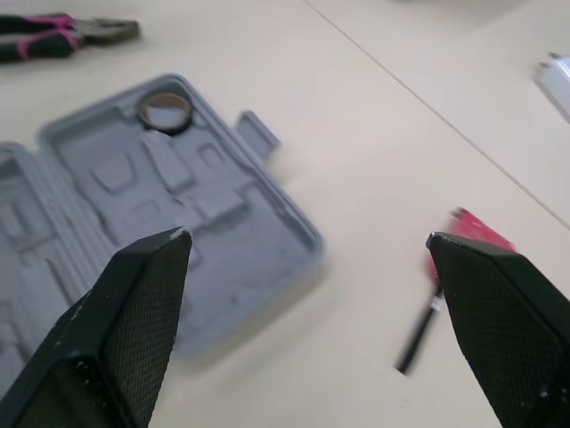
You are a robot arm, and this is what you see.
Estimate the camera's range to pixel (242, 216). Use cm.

25.0

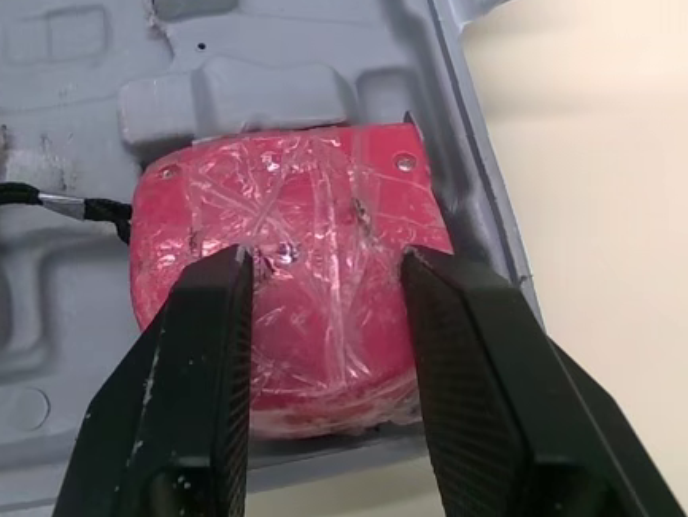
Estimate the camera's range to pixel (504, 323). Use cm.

7.3

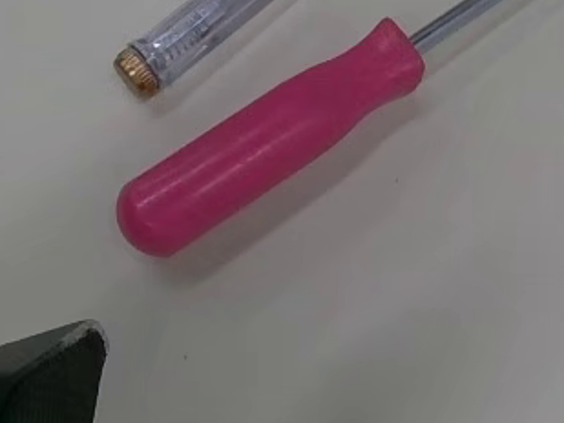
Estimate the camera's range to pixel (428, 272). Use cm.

19.3

